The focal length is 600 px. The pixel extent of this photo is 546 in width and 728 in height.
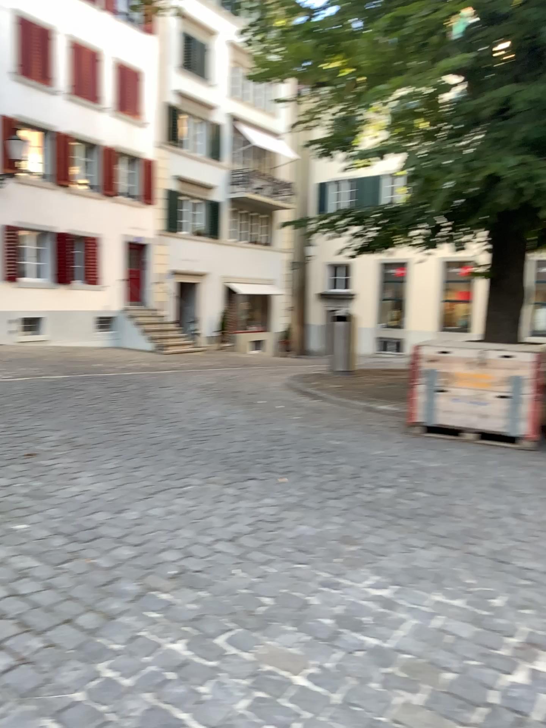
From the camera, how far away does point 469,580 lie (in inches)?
113

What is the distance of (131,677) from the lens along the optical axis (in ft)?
6.52

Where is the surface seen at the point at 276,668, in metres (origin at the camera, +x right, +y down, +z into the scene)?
(0.01, 1.08, 2.09)

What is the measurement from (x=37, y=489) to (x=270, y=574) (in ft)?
5.99

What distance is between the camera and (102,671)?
6.60 feet

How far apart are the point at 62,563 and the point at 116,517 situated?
0.60 meters

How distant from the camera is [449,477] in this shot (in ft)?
15.1

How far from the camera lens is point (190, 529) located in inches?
130

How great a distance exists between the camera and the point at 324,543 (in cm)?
320

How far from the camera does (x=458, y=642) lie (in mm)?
2314

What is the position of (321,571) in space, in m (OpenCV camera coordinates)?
(0.23, 1.02, 2.85)

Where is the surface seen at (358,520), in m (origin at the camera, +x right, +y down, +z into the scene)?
(0.51, 0.97, 3.58)

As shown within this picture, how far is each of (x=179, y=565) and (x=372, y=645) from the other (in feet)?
3.27

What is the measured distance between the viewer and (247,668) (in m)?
2.07

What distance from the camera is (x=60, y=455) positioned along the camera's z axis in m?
4.62
